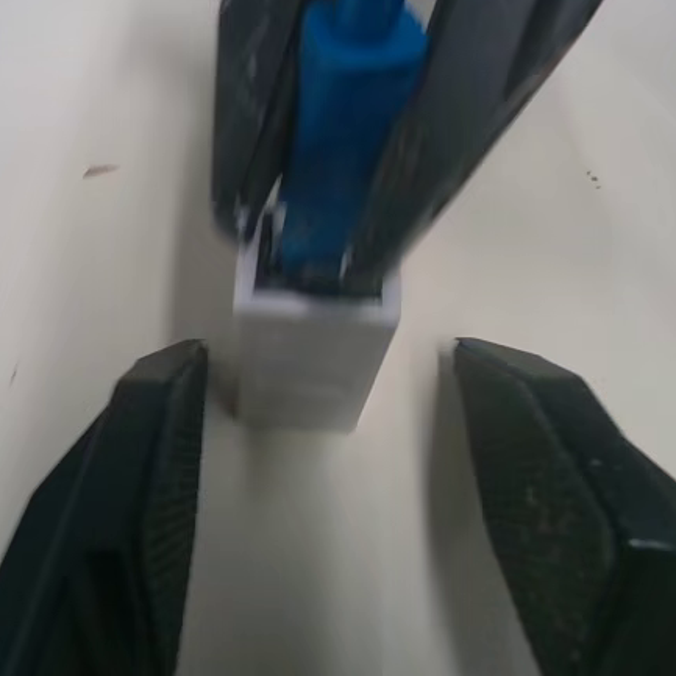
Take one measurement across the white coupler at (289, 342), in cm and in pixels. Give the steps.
Actual span ≈ 1.9 cm
Edges: (234, 334), (384, 356)
Apparent span = √((384 - 234)² + (356 - 334)²) = 152 px
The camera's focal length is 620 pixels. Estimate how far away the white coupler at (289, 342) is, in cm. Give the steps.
Depth = focal length · actual span / apparent span = 620 · 1.9 / 152 = 7.8 cm
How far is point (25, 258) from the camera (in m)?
0.11
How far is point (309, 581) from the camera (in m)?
0.09
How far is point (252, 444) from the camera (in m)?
0.10
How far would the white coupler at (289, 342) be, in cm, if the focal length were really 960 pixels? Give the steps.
Depth = focal length · actual span / apparent span = 960 · 1.9 / 152 = 12.0 cm
